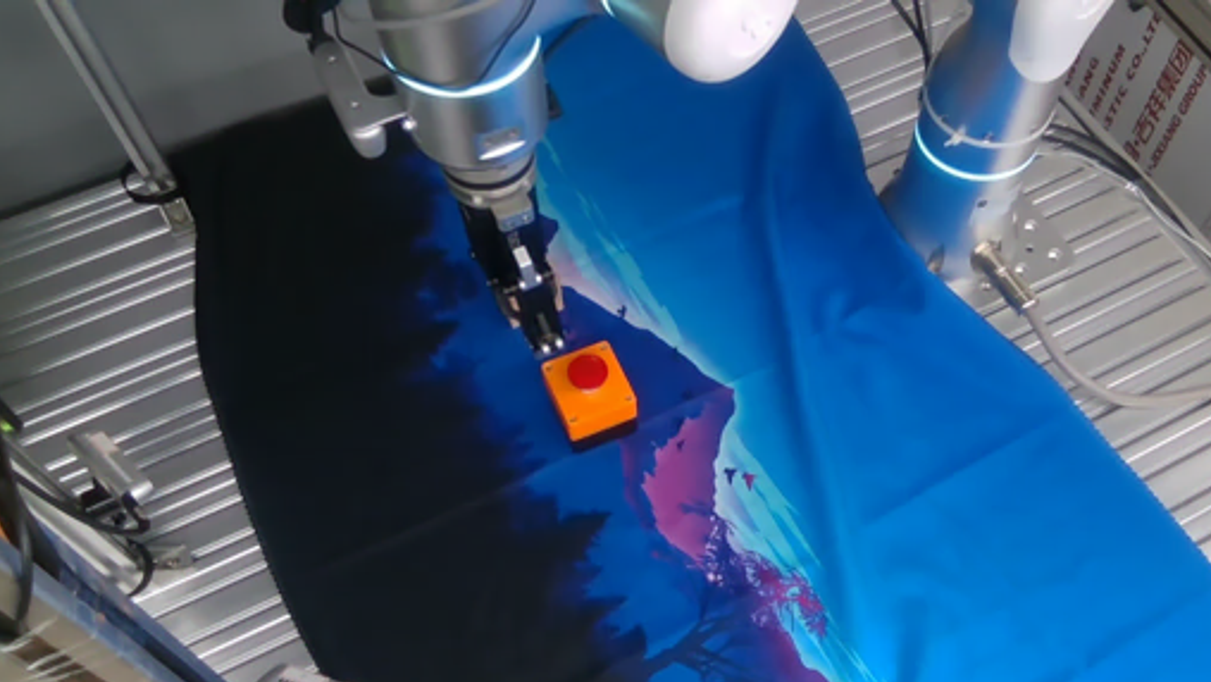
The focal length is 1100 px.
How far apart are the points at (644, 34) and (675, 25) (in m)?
0.035
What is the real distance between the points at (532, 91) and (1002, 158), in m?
0.527
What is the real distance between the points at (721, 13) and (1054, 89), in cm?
50.2
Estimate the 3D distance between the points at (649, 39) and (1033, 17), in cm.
40.0
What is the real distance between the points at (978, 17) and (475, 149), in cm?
47.9
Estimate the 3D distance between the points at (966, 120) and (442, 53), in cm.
55.4
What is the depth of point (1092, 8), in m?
0.912
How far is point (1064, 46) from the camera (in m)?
0.939
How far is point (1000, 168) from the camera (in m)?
1.071
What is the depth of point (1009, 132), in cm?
102.5
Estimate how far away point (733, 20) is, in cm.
61.9
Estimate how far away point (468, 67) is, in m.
0.663
